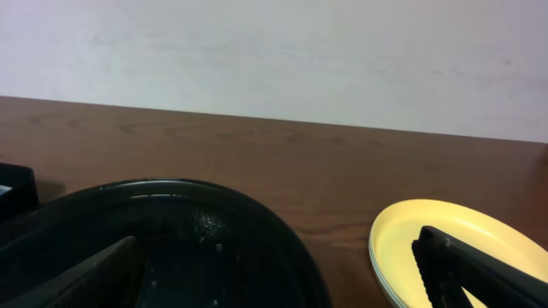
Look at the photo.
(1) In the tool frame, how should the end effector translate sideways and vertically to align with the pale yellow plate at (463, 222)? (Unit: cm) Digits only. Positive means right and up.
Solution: (23.5, -14.8)
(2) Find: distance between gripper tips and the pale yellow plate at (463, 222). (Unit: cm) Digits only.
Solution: 34.4
